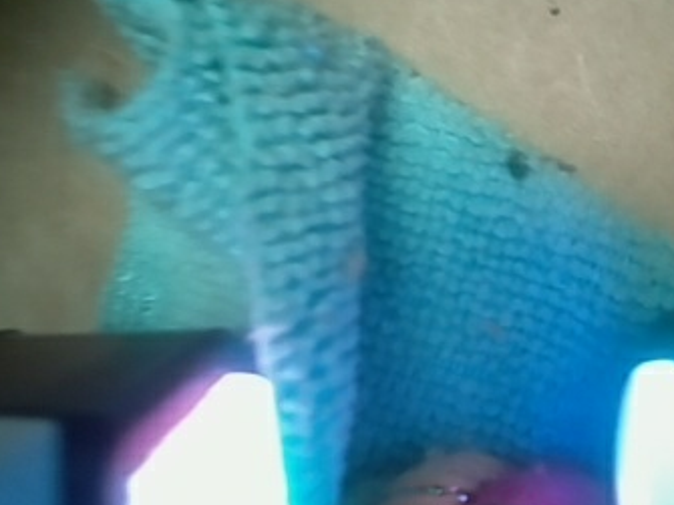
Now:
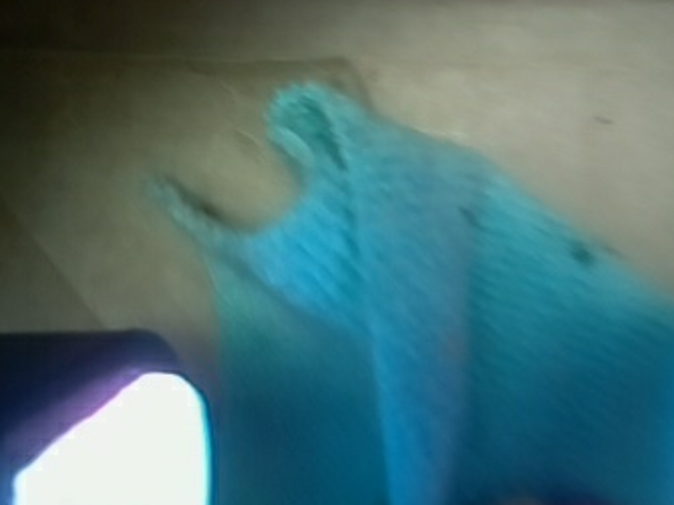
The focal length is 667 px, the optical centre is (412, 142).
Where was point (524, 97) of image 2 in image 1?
out of view
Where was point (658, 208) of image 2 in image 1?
[632, 119]
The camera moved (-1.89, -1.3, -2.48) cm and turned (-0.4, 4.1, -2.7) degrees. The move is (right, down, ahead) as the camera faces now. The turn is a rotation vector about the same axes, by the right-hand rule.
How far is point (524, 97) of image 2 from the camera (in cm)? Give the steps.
Match in image 1: out of view, so can't triangulate
Depth by eye ≈ 11.1 cm
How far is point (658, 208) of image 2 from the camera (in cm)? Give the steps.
Match in image 1: (632, 119)
Lens distortion: small
Without the rotation = (632, 119) rotated by (0.4, -4.1, 2.7) degrees = (581, 124)
Shift in y = 124 - 208 = -84 px
Pixels from centre = 124 - 142 = -18 px
Depth = (focal length * move down - pixels from centre * move ahead) / shift = (667 * (-1.3) - (-18) * (-2.48)) / (-84) = (-867.1 - 44.64) / (-84) = -911.74 / (-84) = 10.9 cm
